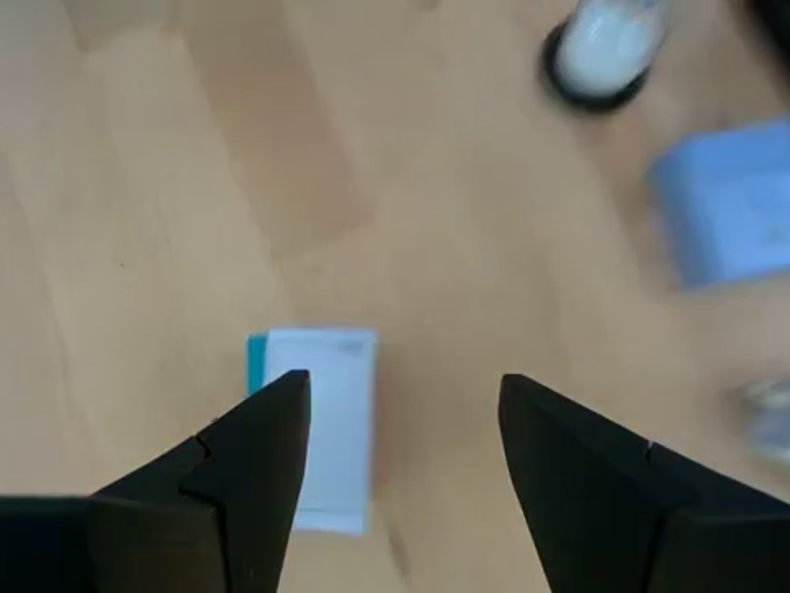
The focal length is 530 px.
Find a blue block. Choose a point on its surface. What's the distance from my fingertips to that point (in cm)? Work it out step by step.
Where the fingertips would meet: pixel (403, 395), depth ≈ 11.0 cm
Blue block: pixel (738, 183), depth ≈ 19.9 cm
Forward = object depth − fingertip depth = 19.9 − 11.0 = 8.9 cm
Right of the fingertips ≈ 13.5 cm
Down from the fingertips ≈ -6.4 cm
Distance = √(forward² + right² + down²) = √(8.9² + 13.5² + (-6.4)²) = 17.4 cm
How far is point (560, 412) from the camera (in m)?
0.084
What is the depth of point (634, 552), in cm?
6.2
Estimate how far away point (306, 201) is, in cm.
23.1
